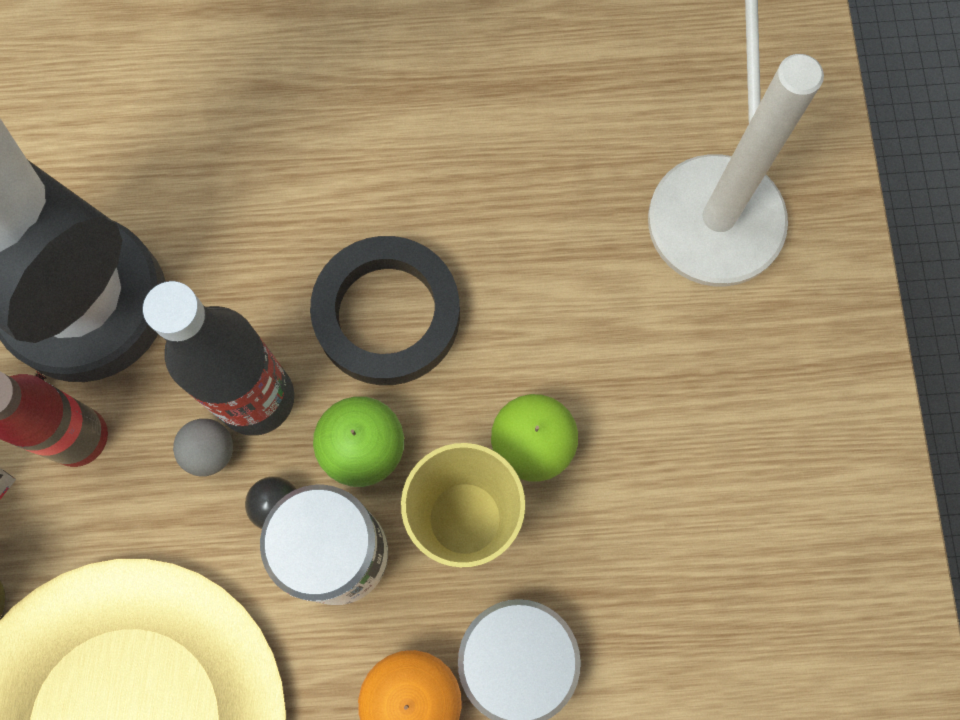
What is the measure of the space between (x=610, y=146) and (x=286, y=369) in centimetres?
31.8

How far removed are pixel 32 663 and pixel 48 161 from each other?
394 mm

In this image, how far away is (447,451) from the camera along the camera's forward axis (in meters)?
0.71

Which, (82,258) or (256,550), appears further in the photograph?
(256,550)

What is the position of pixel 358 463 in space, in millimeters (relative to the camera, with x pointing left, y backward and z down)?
(85, -742, 73)

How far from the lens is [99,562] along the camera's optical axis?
76.4 centimetres

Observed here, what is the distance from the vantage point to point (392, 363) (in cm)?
79.3

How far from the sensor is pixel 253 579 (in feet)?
2.55

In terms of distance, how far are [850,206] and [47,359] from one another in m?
0.64

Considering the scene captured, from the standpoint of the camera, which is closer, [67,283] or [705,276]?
[67,283]

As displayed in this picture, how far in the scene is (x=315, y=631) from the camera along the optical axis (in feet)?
2.52

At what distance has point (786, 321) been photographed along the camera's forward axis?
827mm

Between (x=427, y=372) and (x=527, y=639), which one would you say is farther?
(x=427, y=372)

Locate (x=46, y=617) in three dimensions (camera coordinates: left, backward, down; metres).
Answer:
(0.311, -0.758, 0.185)

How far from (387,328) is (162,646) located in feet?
0.94

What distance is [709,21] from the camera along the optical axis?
89.3cm

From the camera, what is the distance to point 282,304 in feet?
2.72
